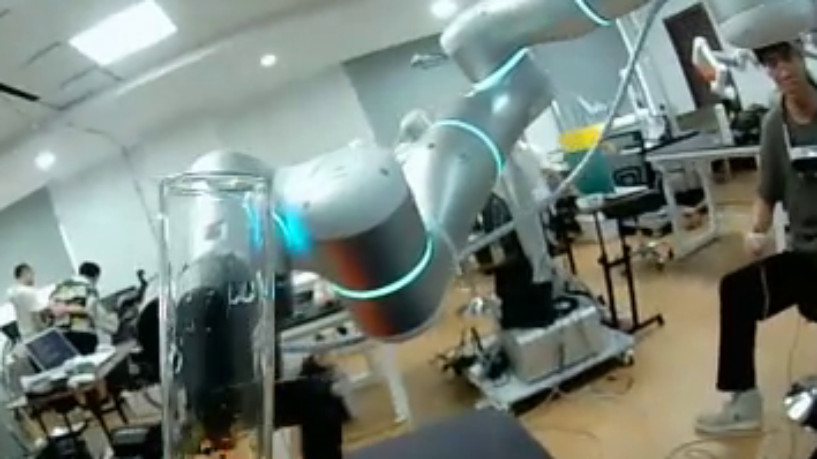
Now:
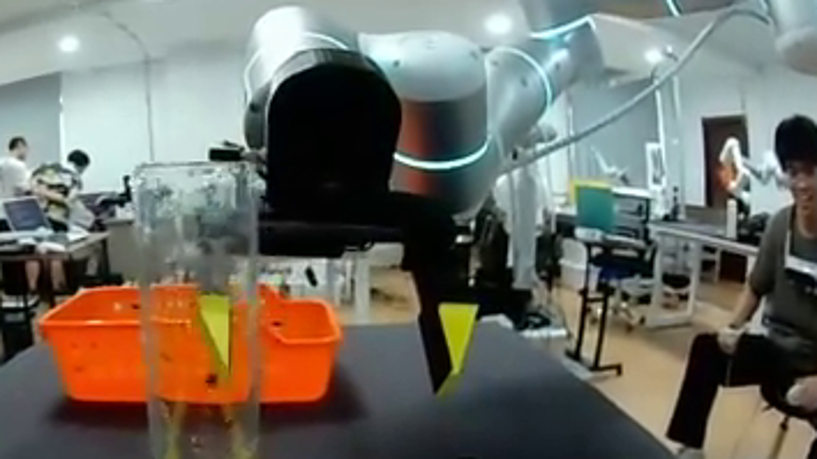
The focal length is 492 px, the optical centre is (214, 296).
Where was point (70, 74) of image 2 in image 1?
[56, 185]
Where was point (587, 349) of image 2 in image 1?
[622, 309]
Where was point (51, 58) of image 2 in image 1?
[33, 177]
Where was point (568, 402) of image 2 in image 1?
out of view
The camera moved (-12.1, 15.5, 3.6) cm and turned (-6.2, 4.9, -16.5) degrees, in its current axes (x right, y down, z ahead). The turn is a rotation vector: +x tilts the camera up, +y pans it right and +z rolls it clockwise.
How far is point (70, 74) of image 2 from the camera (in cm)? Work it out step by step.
Same point in image 1: (56, 185)
Lens distortion: too large to triangulate
Depth ≈ 502.4 cm
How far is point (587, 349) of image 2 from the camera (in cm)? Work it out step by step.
Same point in image 1: (622, 309)
Lens distortion: too large to triangulate
Depth ≈ 225.2 cm
